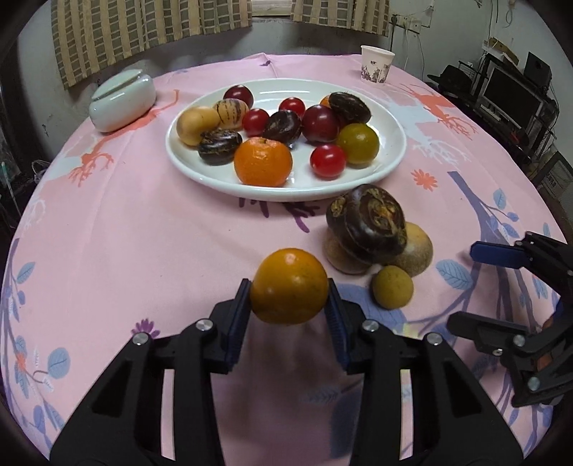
the white plate near (x=389, y=124) distance from lens:
21.8 cm
closest to lens, the white lidded jar near (x=122, y=100) or the point at (x=282, y=263):
the point at (x=282, y=263)
the point at (x=274, y=293) or the pink tablecloth near (x=125, y=233) in front:
the point at (x=274, y=293)
depth reading for the paper cup near (x=376, y=65):
32.2 cm
